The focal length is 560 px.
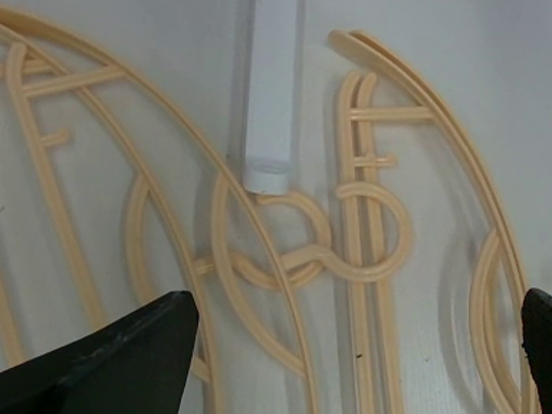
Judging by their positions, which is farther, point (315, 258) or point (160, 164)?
point (160, 164)

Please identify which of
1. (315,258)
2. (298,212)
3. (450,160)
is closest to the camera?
(315,258)

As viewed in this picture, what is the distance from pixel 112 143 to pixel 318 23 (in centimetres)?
16.5

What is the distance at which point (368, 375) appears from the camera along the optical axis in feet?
1.12

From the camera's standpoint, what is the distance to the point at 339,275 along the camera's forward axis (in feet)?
1.13

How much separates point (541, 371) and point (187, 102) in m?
0.30

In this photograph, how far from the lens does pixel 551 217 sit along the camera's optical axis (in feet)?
1.27

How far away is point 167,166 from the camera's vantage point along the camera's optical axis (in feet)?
1.20

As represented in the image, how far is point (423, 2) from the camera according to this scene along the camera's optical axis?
0.42 meters

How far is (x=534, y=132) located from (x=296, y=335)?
0.770 feet

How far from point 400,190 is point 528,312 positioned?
0.811 feet

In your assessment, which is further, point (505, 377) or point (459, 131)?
point (459, 131)

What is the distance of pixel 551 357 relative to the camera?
117 mm

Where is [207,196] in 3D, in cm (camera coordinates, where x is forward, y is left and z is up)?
(36.3, 4.2, 0.7)

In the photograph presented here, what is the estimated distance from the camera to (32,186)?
1.169 ft

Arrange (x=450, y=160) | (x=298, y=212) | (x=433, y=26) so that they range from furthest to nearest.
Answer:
1. (x=433, y=26)
2. (x=450, y=160)
3. (x=298, y=212)

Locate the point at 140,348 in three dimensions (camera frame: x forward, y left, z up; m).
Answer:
(0.117, 0.027, -0.029)

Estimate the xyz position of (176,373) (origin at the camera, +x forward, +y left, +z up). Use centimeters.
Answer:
(13.7, 2.4, -4.0)

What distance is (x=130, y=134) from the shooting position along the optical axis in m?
0.37

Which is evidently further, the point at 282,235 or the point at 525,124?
the point at 525,124

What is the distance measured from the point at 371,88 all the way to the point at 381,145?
1.60 inches

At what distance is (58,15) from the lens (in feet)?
1.27

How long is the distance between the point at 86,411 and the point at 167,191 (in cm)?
27.2
